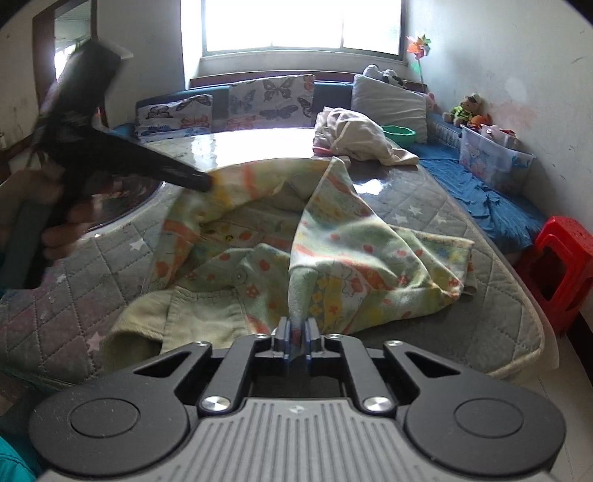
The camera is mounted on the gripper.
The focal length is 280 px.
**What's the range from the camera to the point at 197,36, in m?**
1.81

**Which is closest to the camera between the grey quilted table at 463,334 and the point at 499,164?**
grey quilted table at 463,334

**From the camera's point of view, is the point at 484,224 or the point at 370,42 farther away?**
point at 370,42

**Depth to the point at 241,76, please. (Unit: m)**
1.93

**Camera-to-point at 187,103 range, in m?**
1.62

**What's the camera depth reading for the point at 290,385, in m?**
0.17

